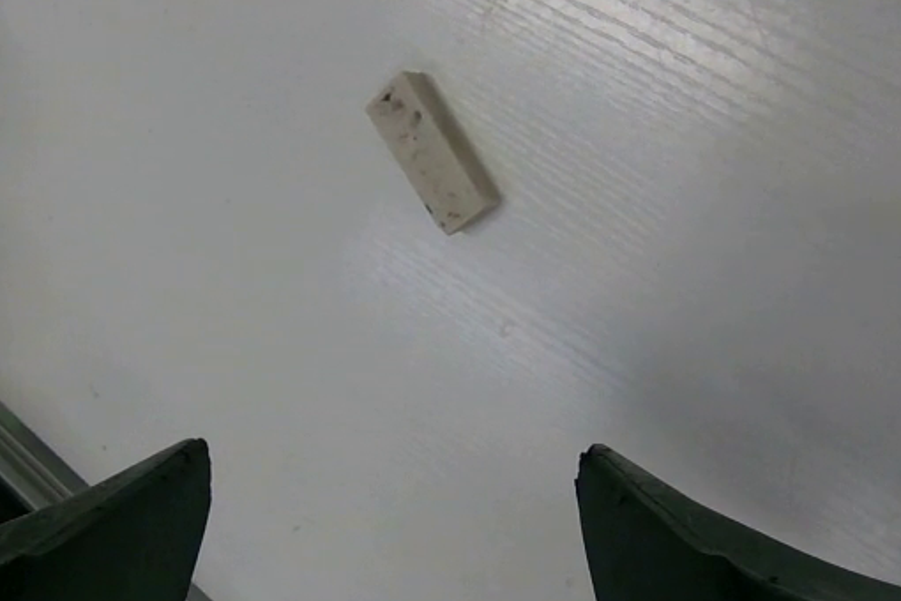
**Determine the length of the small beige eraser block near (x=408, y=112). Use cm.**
5.4

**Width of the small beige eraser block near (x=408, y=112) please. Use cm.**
2.4

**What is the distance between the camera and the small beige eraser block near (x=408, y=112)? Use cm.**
23.5

